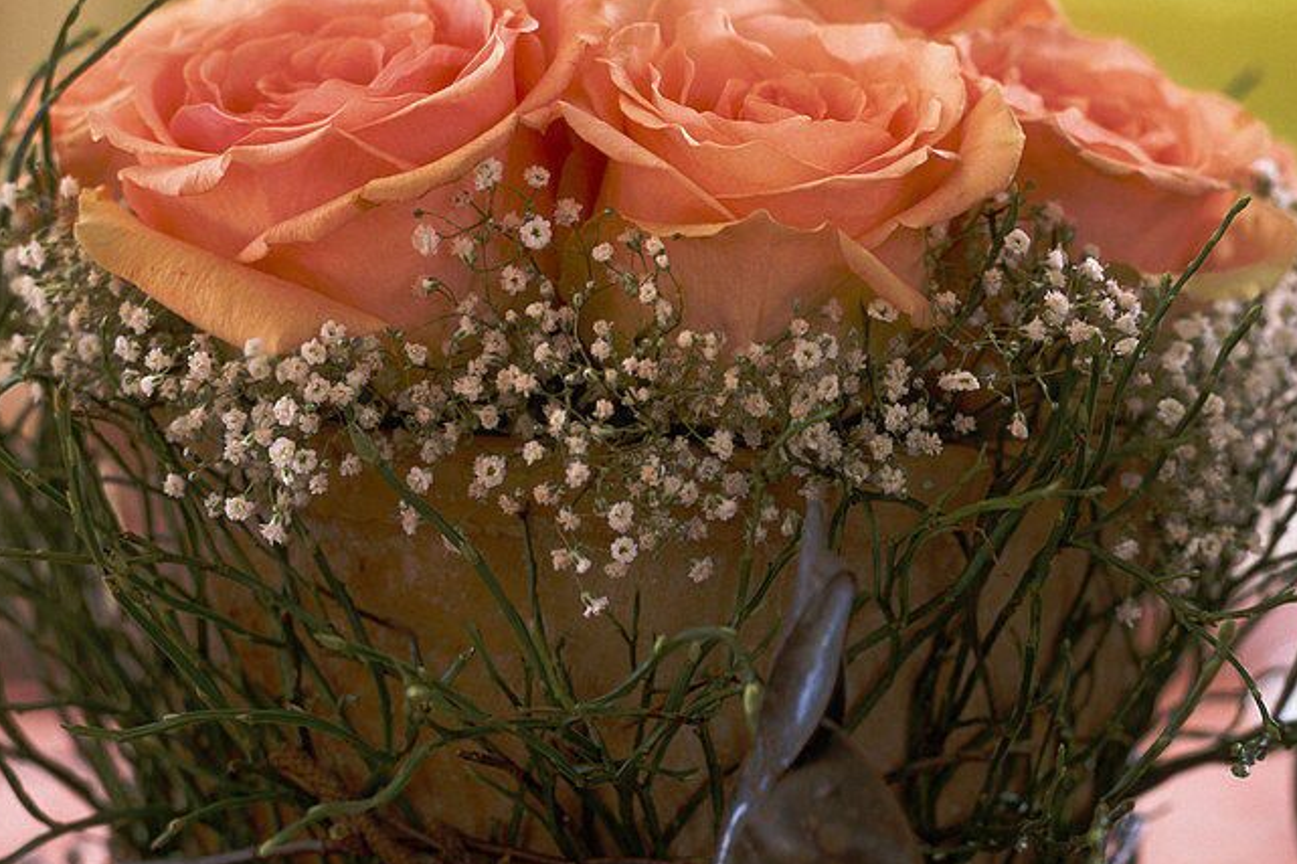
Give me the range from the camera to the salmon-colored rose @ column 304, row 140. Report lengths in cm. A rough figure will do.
44
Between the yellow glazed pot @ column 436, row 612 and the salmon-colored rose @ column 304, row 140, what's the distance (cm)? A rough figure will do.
7
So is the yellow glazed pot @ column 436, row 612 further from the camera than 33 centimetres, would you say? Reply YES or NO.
YES
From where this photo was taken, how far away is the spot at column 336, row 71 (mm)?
465
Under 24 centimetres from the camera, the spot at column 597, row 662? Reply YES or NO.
NO
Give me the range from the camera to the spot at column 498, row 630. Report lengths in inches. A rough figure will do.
19
